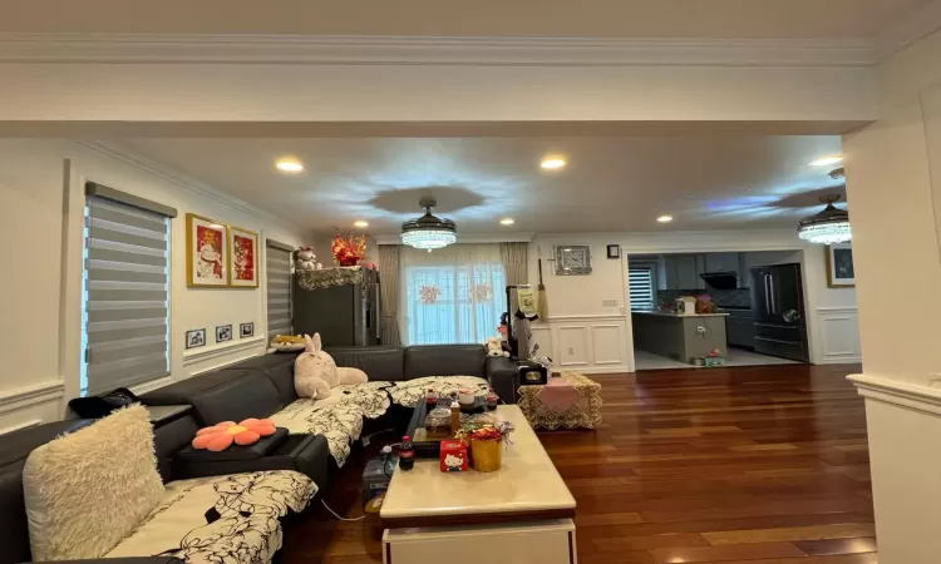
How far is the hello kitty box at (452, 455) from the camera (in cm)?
175.3
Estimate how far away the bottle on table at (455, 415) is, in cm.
209.0
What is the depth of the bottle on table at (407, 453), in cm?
181.2
